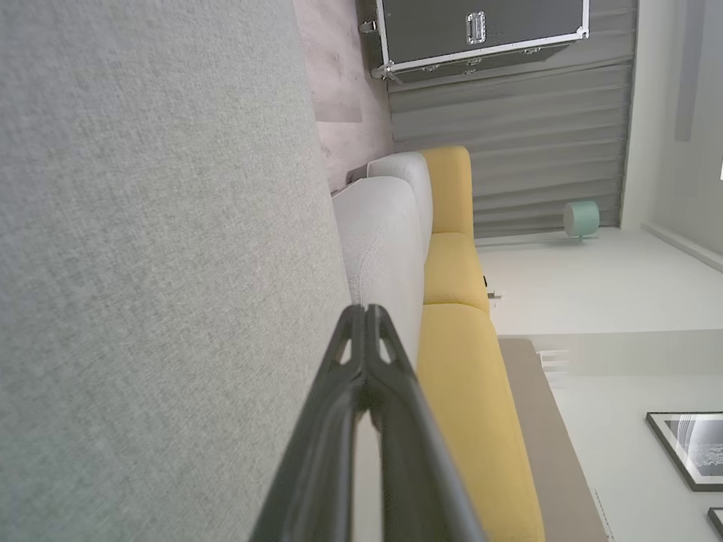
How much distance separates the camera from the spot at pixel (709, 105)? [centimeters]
252.1 cm.
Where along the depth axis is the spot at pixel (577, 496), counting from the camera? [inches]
42.5 in.
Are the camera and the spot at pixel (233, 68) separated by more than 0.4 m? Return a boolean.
False
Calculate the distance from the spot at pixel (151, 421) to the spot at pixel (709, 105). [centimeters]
370.3 cm.
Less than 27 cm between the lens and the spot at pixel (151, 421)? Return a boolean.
True
